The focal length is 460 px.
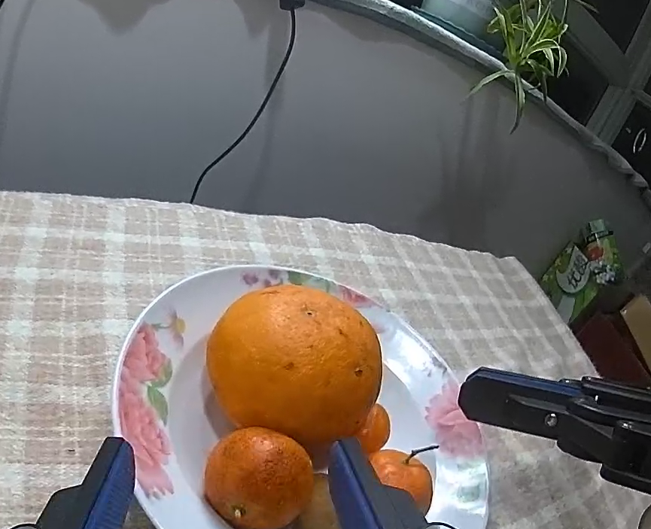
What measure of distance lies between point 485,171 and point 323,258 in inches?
16.25

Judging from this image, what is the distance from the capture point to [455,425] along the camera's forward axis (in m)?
0.228

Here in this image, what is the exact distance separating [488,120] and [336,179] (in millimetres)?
233

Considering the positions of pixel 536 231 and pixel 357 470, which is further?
pixel 536 231

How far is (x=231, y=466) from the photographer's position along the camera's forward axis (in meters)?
0.144

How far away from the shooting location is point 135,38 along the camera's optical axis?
36.6 centimetres

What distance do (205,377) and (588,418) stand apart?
0.161 m

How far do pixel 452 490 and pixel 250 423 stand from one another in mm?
107

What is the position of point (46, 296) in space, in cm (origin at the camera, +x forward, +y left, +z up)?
(20.6, 14.2, -1.4)

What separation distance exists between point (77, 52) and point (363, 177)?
36.3cm

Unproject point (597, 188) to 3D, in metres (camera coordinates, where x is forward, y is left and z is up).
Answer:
(0.780, -0.532, 0.161)

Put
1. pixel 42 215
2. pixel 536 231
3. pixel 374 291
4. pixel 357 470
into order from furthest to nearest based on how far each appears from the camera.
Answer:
pixel 536 231 > pixel 374 291 > pixel 42 215 > pixel 357 470

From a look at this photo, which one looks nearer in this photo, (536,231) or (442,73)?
(442,73)

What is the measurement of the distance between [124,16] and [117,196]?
0.200 m

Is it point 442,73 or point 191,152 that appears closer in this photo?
point 191,152

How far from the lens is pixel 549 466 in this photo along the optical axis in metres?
0.277

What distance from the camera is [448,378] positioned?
0.807 feet

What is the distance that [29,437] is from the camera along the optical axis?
0.148 metres

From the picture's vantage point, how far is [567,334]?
45.7 cm

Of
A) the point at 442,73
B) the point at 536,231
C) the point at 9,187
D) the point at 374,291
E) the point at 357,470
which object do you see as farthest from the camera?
the point at 536,231

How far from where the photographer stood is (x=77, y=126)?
15.57 inches

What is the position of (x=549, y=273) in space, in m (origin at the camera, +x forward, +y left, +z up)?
(0.884, -0.468, -0.004)

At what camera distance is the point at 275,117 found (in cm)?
48.3
